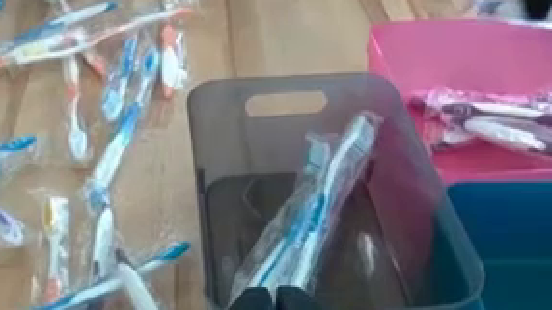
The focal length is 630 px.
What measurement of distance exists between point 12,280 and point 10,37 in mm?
305

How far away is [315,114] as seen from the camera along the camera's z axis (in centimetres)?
44.9

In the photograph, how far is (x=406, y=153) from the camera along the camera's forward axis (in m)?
0.404

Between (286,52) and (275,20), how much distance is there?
6.3cm

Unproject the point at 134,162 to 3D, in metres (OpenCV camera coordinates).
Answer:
(-0.109, 0.006, 0.475)

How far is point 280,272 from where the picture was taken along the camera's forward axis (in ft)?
1.178

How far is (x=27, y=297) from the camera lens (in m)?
0.372

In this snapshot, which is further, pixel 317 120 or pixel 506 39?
pixel 506 39

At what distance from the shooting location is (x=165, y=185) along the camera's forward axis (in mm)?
458

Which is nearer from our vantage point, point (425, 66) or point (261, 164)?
point (261, 164)

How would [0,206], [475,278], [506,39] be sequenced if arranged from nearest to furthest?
1. [475,278]
2. [0,206]
3. [506,39]

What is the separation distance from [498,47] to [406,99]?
84 millimetres

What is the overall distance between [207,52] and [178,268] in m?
0.260

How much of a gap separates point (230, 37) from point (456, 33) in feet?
0.691

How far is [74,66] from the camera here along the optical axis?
0.559 meters

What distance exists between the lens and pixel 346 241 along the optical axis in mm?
426

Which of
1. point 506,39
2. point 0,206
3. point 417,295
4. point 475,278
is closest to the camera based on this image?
point 475,278

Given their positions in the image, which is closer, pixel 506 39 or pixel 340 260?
pixel 340 260

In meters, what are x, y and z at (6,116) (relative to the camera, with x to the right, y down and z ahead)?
(-0.222, -0.032, 0.507)

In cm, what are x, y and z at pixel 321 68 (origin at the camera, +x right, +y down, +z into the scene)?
(4.0, -7.8, 58.7)

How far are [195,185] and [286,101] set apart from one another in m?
0.087

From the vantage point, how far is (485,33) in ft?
1.756

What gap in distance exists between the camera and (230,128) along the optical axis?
445 mm
